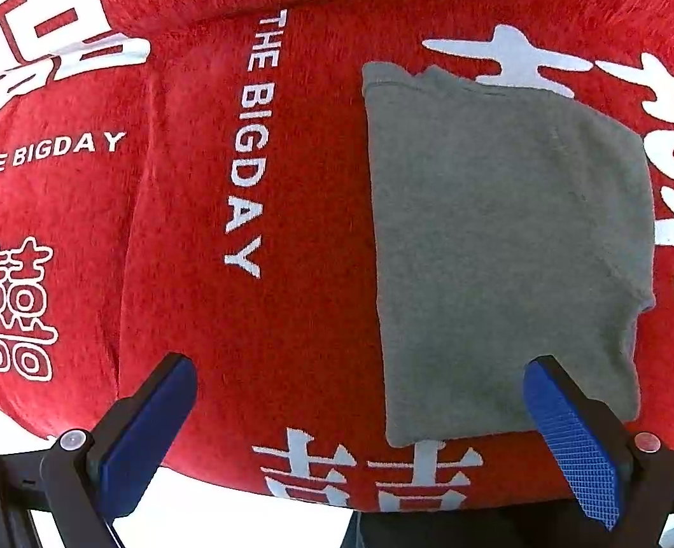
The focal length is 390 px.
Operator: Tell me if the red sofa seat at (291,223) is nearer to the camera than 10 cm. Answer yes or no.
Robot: no
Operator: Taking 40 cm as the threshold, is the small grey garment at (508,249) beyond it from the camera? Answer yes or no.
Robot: no
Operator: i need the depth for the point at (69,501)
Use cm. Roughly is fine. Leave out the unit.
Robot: 5
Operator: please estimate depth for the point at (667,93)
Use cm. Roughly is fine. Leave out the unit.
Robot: 30
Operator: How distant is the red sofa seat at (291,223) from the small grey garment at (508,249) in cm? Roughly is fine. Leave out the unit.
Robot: 18
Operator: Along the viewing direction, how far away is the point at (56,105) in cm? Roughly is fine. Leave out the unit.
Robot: 40
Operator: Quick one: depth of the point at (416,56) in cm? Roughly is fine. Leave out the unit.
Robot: 34
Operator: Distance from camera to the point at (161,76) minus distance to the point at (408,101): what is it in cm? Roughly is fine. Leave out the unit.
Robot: 12
